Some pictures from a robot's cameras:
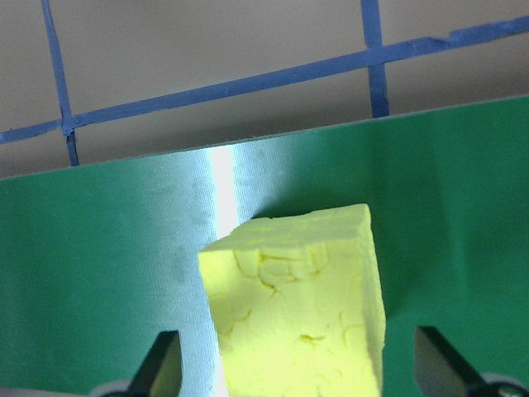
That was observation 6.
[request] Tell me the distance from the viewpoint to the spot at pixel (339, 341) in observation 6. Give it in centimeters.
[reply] 13.1 cm.
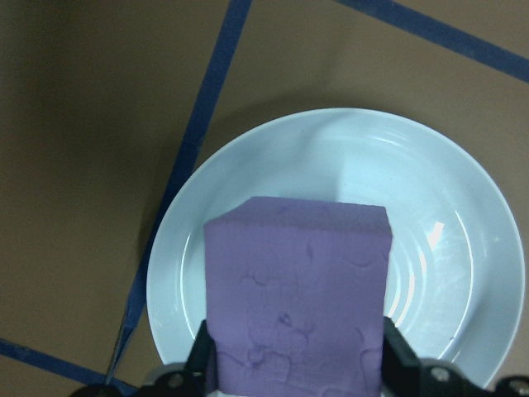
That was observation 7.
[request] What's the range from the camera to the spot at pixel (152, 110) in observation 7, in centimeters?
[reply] The depth is 21.1 cm.
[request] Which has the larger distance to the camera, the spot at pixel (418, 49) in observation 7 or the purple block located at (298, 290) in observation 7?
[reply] The spot at pixel (418, 49) in observation 7 is more distant.
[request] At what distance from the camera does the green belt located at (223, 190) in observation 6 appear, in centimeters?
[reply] The camera is 19.8 cm from the green belt located at (223, 190) in observation 6.
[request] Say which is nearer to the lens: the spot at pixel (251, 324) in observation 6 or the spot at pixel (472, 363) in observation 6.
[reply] The spot at pixel (251, 324) in observation 6 sits closer.
